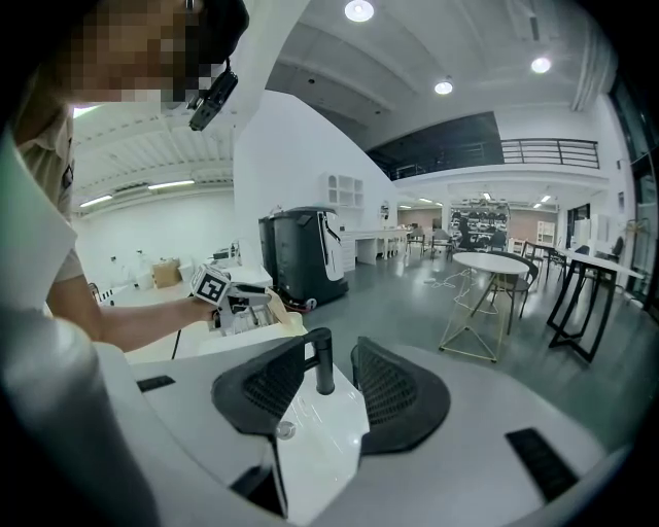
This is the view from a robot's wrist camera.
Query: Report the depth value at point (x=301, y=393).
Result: 0.31 metres
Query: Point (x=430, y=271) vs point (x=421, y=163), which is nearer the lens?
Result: Point (x=430, y=271)
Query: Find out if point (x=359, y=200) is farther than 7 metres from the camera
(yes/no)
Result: No
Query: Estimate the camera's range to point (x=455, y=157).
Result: 4.22 metres
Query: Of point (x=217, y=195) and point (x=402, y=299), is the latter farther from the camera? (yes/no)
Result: No
